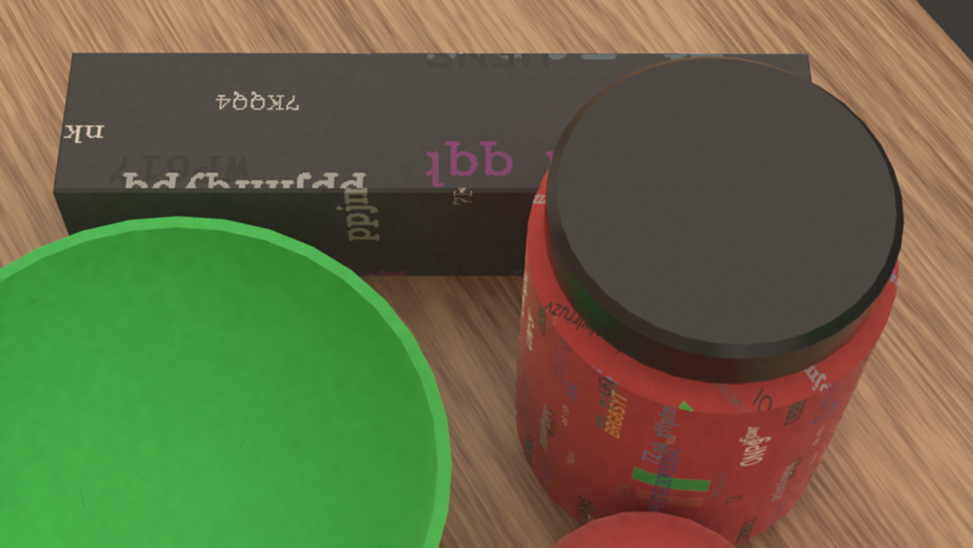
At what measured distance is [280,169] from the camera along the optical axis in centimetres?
41.0

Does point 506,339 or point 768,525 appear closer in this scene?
point 768,525

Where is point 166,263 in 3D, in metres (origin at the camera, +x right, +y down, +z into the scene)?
(-0.077, -0.002, 0.399)

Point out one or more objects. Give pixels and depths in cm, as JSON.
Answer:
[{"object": "jar", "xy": [702, 293], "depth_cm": 32.3}]

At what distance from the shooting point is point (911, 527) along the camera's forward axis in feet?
1.349

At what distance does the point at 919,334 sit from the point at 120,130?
0.213 m

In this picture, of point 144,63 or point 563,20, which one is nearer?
point 144,63

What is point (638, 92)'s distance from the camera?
34.6 cm

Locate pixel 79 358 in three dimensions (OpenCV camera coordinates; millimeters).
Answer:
(-99, 21, 407)

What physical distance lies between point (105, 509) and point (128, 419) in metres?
0.023

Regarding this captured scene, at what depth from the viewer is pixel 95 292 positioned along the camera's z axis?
15.75 inches

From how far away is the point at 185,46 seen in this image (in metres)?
0.481

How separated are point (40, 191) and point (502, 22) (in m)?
0.140

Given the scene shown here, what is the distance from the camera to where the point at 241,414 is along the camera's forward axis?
0.416 m

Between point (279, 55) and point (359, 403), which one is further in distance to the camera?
point (279, 55)

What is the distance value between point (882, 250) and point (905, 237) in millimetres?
130

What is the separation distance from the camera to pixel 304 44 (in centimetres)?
48.2

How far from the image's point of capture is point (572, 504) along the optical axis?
0.398m
